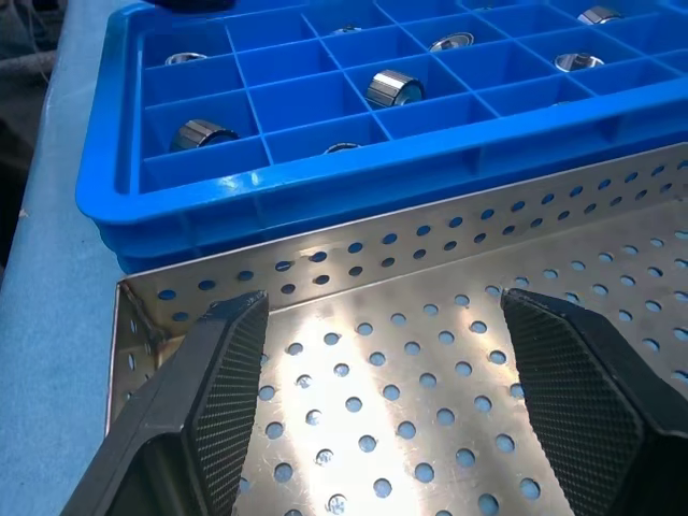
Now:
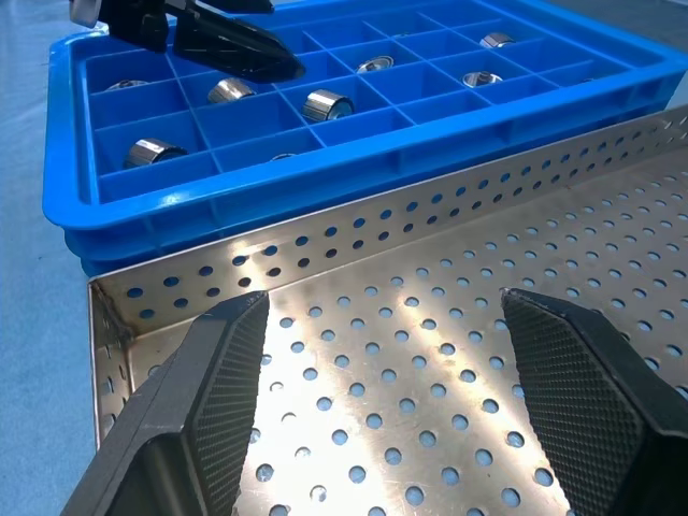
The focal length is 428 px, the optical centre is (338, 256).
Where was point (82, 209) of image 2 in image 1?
[116, 201]
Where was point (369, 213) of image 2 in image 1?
[436, 220]
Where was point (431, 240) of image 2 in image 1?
[505, 252]
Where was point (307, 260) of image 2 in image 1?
[360, 269]
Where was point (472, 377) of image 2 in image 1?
hidden
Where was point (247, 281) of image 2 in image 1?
[291, 287]
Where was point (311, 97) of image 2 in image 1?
[377, 78]
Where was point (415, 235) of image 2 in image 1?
[487, 247]
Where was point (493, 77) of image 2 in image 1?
[593, 60]
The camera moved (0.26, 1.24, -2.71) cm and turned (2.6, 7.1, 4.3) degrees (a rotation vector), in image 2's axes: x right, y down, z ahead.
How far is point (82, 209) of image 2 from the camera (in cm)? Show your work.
Match in image 1: (116, 201)
Lens distortion: small
With the camera's turn undone = (116, 201) rotated by (-2.6, -7.1, -4.3) degrees = (42, 237)
Disparity in x = 42 - 82 = -40 px
Pixels from centre = 42 - 338 = -296 px
Depth = (focal length * move right - pixels from centre * move ahead) / disparity = (428 * 0.26 - (-296) * (-2.71)) / (-40) = (111.28 - 802.16) / (-40) = -690.88 / (-40) = 17.3 cm
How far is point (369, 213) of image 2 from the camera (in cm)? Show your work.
Match in image 1: (436, 220)
Lens distortion: small
With the camera's turn undone = (436, 220) rotated by (-2.6, -7.1, -4.3) degrees = (379, 235)
Disparity in y = 235 - 213 = 22 px
Pixels from centre = 235 - 256 = -21 px
Depth = (focal length * move down - pixels from centre * move ahead) / disparity = (428 * 1.24 - (-21) * (-2.71)) / 22 = (530.72 - 56.91) / 22 = 473.81 / 22 = 21.5 cm
